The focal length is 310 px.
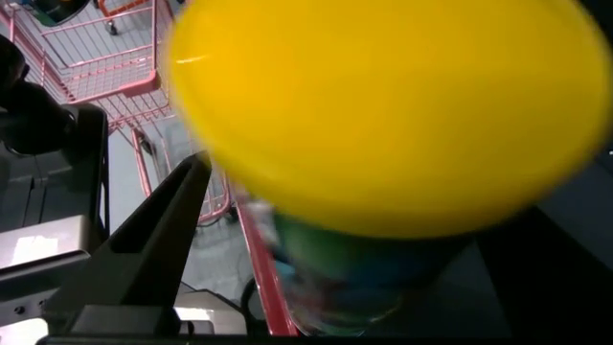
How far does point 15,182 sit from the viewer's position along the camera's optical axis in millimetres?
407

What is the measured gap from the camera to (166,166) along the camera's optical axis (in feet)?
4.48

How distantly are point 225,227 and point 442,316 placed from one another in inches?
43.69

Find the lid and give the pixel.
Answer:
(384,105)

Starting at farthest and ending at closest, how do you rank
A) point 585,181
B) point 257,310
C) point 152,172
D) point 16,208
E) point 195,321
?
1. point 152,172
2. point 257,310
3. point 195,321
4. point 16,208
5. point 585,181

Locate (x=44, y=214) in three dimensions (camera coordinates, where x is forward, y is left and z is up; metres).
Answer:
(0.389, 0.326, -0.052)

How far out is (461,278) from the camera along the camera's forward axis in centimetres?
22.5

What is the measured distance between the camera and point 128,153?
1.48m

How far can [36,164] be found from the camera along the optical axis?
1.392 feet

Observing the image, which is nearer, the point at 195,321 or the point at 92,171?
the point at 92,171

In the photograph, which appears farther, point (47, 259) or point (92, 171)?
point (92, 171)

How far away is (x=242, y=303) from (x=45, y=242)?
30.56 inches

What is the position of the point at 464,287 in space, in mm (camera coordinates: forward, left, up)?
(221, -110, -81)

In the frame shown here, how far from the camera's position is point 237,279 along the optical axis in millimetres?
1119

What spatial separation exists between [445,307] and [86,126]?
20.62 inches

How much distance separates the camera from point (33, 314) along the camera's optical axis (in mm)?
350

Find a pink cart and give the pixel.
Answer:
(105,57)

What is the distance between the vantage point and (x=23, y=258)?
359 millimetres

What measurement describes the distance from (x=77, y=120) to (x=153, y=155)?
961 mm
